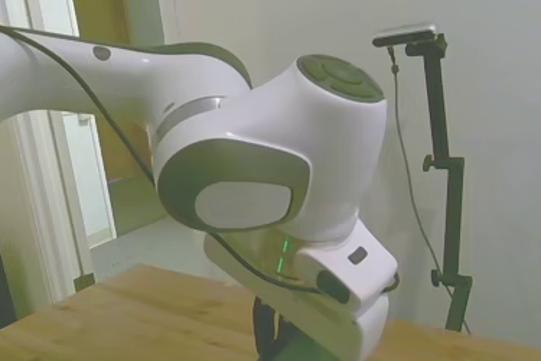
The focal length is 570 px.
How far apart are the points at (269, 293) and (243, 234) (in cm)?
6.5
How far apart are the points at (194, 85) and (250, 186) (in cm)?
10.0
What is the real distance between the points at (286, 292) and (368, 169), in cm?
16.2
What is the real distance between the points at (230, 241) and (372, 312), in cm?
15.8
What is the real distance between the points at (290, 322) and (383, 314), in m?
0.104
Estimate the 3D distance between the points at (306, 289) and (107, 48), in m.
0.273
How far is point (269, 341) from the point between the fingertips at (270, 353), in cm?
2.0
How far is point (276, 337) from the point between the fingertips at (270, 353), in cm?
4.9
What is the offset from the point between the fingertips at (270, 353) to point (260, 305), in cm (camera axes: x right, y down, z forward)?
-1.4, -6.1, -4.5
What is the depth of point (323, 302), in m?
0.511
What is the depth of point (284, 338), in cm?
58.2
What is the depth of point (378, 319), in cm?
48.9
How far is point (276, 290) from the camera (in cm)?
54.8
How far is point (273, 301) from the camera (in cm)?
55.7
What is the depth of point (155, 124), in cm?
44.9
